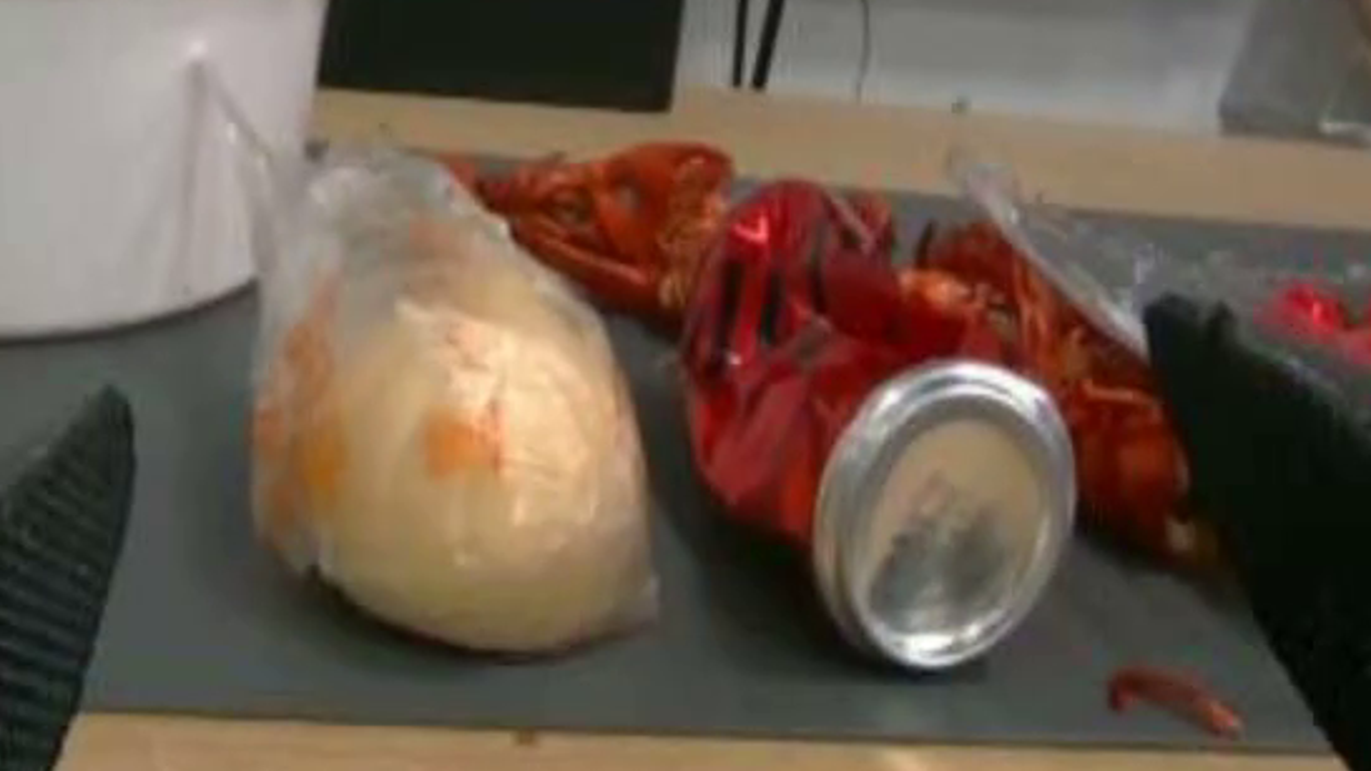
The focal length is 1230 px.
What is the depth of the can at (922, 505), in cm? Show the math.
Physical span: about 5.0 cm
Edge pixels: (827, 457), (1056, 572)
Span in the image = sqrt((1056 - 827)^2 + (572 - 457)^2) = 256 px
Distance from the camera = focal length * physical span / span in the image = 1230 * 5.0 / 256 = 24.0 cm
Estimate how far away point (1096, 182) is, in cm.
68.2
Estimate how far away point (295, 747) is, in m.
0.214
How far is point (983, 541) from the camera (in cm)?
23.6
